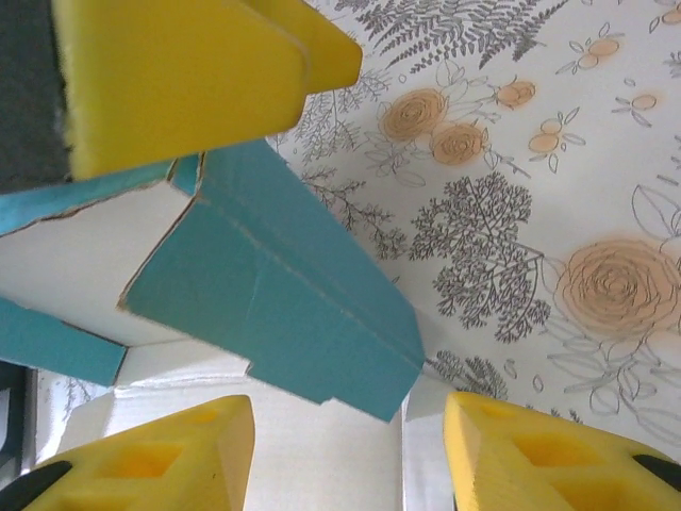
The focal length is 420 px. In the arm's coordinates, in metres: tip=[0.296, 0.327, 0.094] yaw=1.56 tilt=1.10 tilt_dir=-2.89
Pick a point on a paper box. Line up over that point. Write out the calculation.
Paper box: pixel (211, 247)
Spot straight below the gripper: (444, 458)
Gap right in the image ≈ -0.012 m
Gap up in the image ≈ 0.026 m
Image right, in the arm's axes = (cos(yaw), sin(yaw)) = (cos(1.56), sin(1.56)) = (0.011, 1.000)
Image up, in the arm's axes = (-sin(yaw), cos(yaw)) = (-1.000, 0.011)
Move = gap right × image right + gap up × image up = -0.012 × (0.011, 1.000) + 0.026 × (-1.000, 0.011) = (-0.026, -0.012) m
Target = tip + move = (0.296, 0.327) + (-0.026, -0.012) = (0.270, 0.315) m
Length of the move = √((-0.026)² + (-0.012)²) = 0.029 m
Lined up before moving (within 0.02 m)? 0.029 ≥ 0.02, so no
